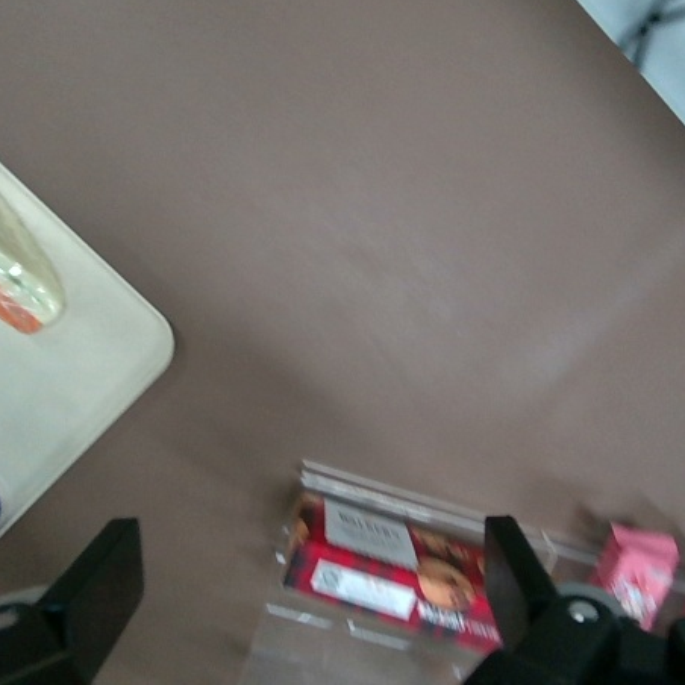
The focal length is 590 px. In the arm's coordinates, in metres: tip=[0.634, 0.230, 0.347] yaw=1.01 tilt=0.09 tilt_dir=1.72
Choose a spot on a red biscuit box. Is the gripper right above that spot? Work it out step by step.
Red biscuit box: at (391, 556)
Spot straight below the gripper: (318, 356)
Offset right in the picture ≈ 0.049 m
Offset up in the picture ≈ -0.137 m
Picture right, in the arm's axes = (cos(yaw), sin(yaw)) = (cos(1.01), sin(1.01)) = (0.532, 0.847)
Picture up, in the arm's axes = (-sin(yaw), cos(yaw)) = (-0.847, 0.532)
Move = offset right × picture right + offset up × picture up = 0.049 × (0.532, 0.847) + (-0.137) × (-0.847, 0.532) = (0.142, -0.031) m
Goal = tip + move = (0.634, 0.230) + (0.142, -0.031) = (0.776, 0.199) m
Length of the move = √(0.142² + (-0.031)²) = 0.145 m
Lined up (within 0.02 m)? 0.145 ≥ 0.02, so no
